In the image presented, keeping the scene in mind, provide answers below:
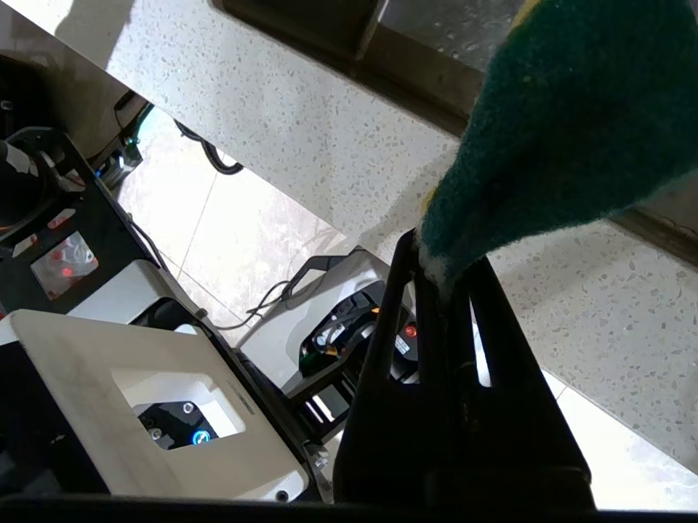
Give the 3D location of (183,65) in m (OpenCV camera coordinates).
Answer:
(-0.146, -0.173, 0.429)

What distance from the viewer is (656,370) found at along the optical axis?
0.259 m

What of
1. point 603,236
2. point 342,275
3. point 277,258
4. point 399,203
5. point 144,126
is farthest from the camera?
point 144,126

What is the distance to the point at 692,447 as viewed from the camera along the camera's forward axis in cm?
25.3

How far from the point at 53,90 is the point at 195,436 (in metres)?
1.965

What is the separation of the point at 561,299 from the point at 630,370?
5.7 cm

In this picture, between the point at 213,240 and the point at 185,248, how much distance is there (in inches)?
5.22

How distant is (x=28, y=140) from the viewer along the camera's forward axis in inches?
21.98

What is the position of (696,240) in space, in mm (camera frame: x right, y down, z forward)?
(325, -20, 409)

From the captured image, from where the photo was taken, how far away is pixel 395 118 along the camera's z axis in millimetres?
323

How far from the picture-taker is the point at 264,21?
1.404ft

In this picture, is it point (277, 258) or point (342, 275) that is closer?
point (342, 275)

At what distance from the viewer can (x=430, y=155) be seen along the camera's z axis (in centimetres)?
31.3

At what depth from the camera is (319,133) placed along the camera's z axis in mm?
358

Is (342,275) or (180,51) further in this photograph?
(342,275)

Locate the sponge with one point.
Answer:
(580, 123)

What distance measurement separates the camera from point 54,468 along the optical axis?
8.42 inches

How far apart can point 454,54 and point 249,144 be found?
26.3 cm
